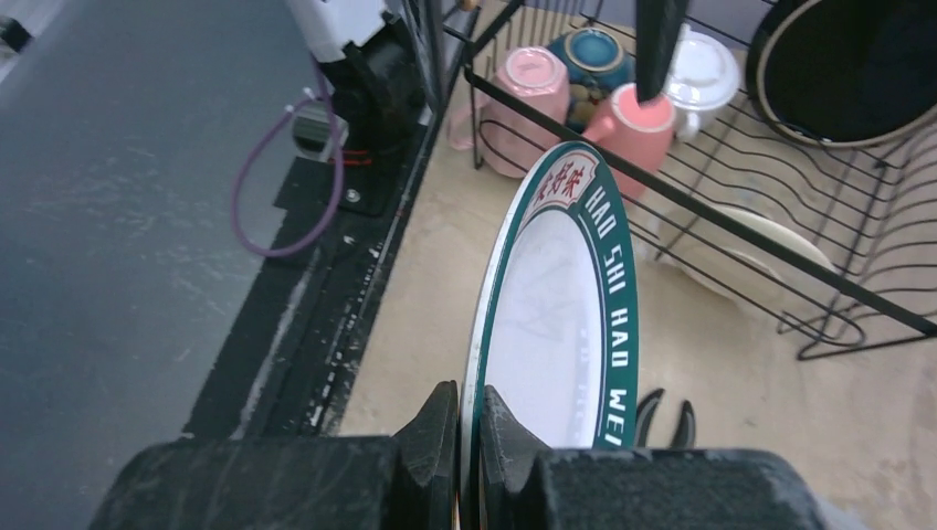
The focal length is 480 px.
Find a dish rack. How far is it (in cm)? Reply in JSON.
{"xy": [850, 195], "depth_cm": 53.9}
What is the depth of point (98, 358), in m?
0.448
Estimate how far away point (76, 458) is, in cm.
41.4
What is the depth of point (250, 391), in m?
0.440
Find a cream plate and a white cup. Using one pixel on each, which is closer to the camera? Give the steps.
Cream plate: at (555, 336), depth ≈ 21.0 cm
White cup: at (704, 80), depth ≈ 50.4 cm
Compare the depths: 21.0 < 50.4
Closer to the camera: cream plate
